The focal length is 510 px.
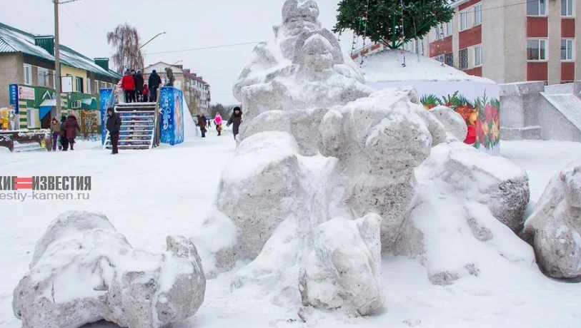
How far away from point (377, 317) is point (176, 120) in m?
16.9

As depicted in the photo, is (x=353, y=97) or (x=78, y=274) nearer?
(x=78, y=274)

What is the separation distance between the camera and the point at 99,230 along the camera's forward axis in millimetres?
3272

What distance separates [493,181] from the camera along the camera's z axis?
4.11 metres

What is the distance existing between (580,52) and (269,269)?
90.5 ft

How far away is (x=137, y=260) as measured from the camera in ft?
9.83

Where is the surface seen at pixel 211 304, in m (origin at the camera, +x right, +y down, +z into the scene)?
(-0.53, 0.95, 3.45)

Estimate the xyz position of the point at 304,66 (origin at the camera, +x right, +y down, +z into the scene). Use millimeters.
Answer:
(161, -1103, 5811)

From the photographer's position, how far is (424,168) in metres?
4.69

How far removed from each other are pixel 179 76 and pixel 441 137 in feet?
196

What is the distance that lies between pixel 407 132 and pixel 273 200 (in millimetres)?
1222

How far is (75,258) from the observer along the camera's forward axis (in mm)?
3000

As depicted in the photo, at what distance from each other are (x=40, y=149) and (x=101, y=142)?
301cm

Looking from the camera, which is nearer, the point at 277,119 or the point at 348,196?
the point at 348,196

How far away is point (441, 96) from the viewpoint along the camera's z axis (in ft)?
43.1

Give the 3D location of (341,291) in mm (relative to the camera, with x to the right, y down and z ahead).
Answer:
(310, 768, 3093)

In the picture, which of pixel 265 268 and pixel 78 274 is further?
pixel 265 268

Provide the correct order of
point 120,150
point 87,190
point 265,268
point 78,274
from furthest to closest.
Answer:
point 120,150
point 87,190
point 265,268
point 78,274

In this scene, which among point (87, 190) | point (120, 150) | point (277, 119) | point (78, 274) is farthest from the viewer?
point (120, 150)

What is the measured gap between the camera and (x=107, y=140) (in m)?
17.2

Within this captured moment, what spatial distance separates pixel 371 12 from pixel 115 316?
12.5 m

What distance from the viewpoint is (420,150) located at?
350 centimetres

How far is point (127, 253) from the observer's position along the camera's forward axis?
308cm
